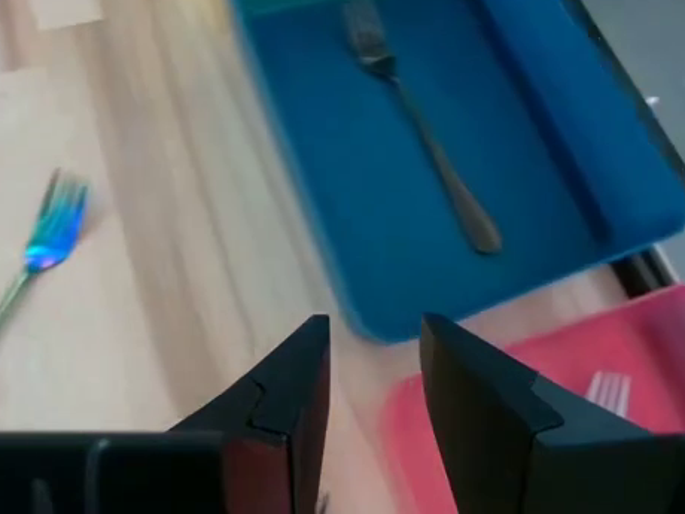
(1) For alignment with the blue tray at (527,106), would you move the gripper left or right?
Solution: right
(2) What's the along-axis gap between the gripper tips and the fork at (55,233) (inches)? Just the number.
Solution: 6.1
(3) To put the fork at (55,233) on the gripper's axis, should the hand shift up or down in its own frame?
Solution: down
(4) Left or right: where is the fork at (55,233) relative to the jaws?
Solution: left
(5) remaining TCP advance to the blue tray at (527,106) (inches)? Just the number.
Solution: 9.5
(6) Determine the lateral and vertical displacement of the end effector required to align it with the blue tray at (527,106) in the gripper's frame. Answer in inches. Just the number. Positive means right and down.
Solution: 4.7, -1.2
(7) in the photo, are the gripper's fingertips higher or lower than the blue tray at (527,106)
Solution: lower
